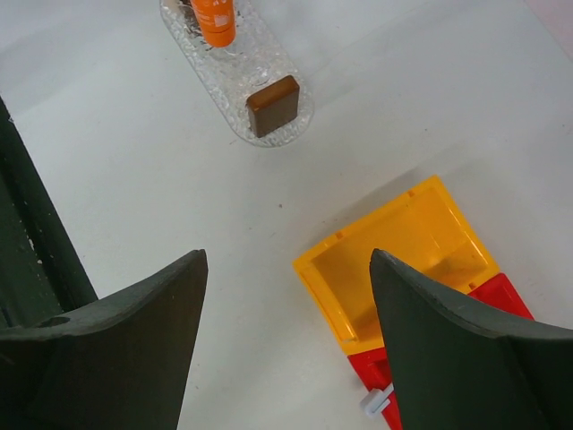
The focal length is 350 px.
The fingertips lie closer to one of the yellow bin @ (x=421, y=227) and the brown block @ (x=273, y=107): the brown block.
